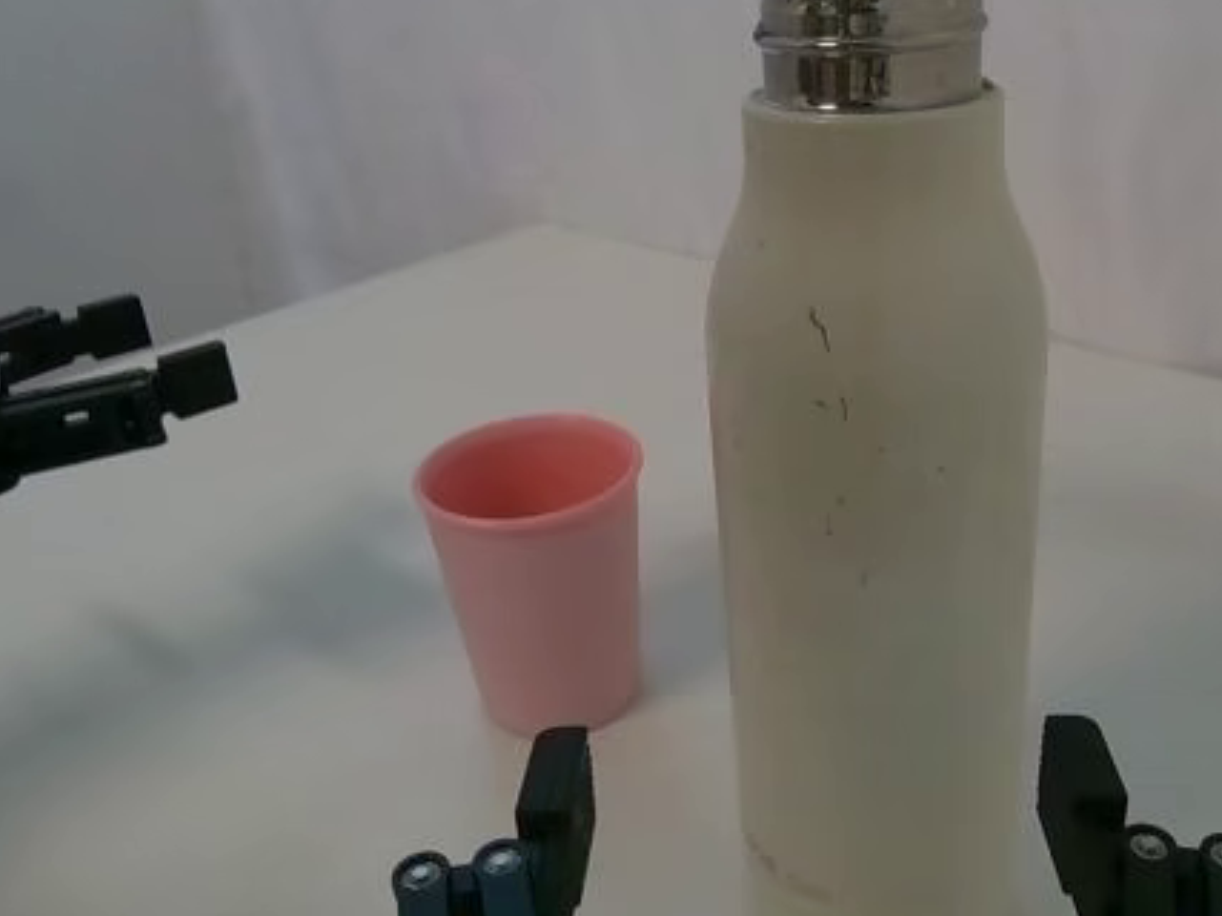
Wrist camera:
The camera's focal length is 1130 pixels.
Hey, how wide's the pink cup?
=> 56 millimetres
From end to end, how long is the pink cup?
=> 100 millimetres
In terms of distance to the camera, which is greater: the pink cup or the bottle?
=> the pink cup
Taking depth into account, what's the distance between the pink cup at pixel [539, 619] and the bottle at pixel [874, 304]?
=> 179 millimetres
